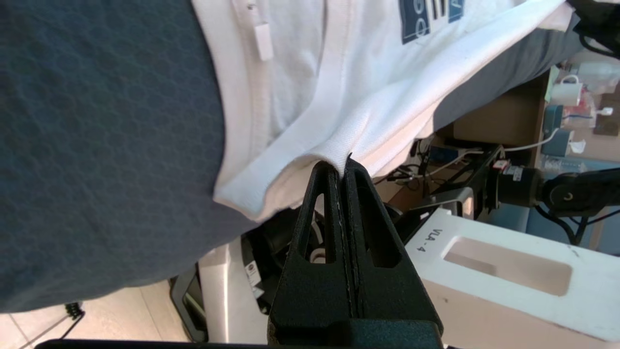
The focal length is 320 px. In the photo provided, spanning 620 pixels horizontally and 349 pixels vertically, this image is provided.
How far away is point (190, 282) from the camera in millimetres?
589

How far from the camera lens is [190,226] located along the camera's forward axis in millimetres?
177

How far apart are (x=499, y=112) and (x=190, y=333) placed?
1.50 m

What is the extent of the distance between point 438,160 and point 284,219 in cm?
119.6

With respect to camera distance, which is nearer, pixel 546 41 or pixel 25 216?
pixel 25 216

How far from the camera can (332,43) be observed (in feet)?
0.61

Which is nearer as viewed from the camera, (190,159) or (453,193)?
(190,159)

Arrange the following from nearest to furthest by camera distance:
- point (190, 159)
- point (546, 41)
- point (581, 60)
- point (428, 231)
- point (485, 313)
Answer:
point (190, 159), point (485, 313), point (428, 231), point (546, 41), point (581, 60)

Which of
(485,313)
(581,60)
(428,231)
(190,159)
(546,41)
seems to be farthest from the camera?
(581,60)

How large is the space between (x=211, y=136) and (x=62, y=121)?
0.195 feet

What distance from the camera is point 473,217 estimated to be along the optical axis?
0.61m

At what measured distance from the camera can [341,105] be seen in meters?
0.19

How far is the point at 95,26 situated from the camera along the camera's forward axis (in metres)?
0.11

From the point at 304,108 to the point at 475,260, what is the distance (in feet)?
1.38

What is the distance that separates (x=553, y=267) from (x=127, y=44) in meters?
0.50

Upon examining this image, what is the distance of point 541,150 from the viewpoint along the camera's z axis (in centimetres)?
137.0

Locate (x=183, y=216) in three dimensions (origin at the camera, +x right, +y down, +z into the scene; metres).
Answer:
(-0.069, 0.020, 0.171)

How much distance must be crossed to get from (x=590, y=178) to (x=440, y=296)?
43.1 cm

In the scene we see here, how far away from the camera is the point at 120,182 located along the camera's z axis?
0.14 m

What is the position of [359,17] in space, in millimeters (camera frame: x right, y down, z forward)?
(30, -101, 196)

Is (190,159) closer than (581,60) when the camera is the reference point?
Yes

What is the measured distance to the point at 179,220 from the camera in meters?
0.17

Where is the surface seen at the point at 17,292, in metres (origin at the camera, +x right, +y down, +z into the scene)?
(-0.136, 0.052, 0.145)
